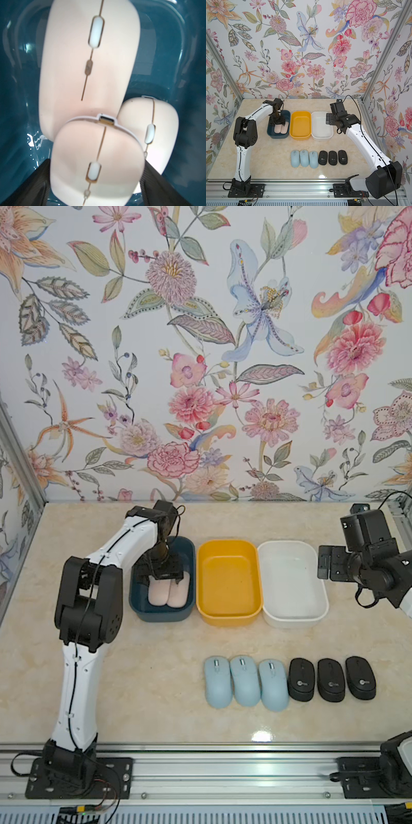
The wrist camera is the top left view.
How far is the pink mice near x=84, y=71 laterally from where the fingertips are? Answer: 0.7 cm to the left.
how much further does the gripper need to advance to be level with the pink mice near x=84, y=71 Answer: 0.7 cm.
